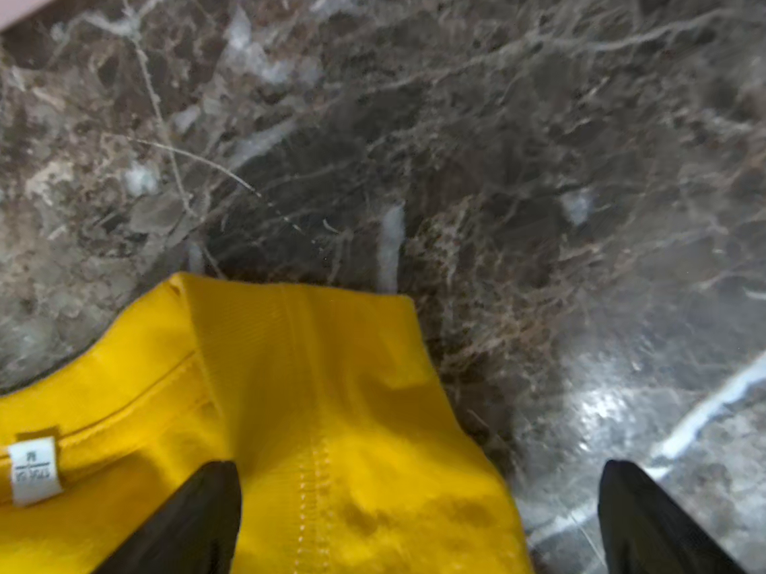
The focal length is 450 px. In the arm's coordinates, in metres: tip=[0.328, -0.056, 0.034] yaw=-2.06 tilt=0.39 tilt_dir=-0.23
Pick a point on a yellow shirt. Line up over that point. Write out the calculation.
Yellow shirt: at (380, 513)
Spot straight below the gripper: (417, 462)
Gap right in the image ≈ -0.008 m
Gap up in the image ≈ -0.011 m
Image right, in the arm's axes = (cos(yaw), sin(yaw)) = (cos(-2.06), sin(-2.06)) = (-0.470, -0.883)
Image up, in the arm's axes = (-sin(yaw), cos(yaw)) = (0.883, -0.470)
Move = gap right * image right + gap up * image up = -0.008 * (-0.470, -0.883) + (-0.011) * (0.883, -0.470) = (-0.006, 0.012) m
Target = tip + move = (0.328, -0.056) + (-0.006, 0.012) = (0.322, -0.044) m
Length of the move = sqrt((-0.006)^2 + 0.012^2) = 0.013 m
Lined up to begin with (within 0.02 m)? 0.013 < 0.02, so yes
